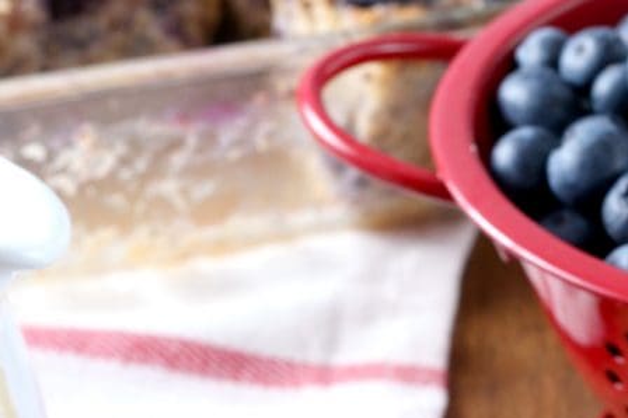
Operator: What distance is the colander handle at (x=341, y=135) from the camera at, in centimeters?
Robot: roughly 49.0 cm
